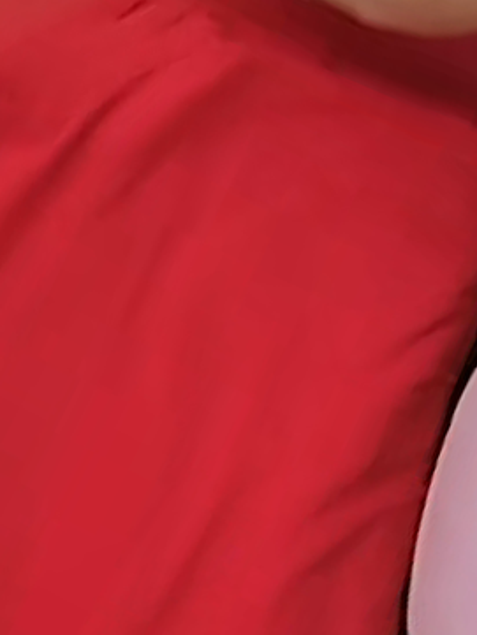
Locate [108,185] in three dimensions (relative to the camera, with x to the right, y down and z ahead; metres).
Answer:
(-0.059, -0.060, 0.512)

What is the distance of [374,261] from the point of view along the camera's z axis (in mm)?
535

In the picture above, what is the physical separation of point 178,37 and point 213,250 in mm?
99

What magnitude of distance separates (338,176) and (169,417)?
13.6 cm

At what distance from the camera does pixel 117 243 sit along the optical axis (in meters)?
0.51

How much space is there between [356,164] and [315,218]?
0.106 ft

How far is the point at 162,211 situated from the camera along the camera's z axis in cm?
51.7

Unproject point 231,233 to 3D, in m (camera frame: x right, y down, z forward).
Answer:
(-0.003, -0.039, 0.523)

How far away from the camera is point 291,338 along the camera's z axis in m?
0.53

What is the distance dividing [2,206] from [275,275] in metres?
0.13

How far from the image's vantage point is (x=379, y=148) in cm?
53.6

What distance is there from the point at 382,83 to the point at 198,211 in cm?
10.7

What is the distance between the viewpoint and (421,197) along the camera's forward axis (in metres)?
0.54

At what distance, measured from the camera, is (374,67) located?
0.54 metres

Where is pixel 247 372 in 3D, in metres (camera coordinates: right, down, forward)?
(0.004, 0.025, 0.522)

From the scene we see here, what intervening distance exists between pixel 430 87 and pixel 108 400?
0.21m

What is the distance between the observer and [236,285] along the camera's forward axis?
0.52 metres

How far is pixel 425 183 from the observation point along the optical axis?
54.2 cm
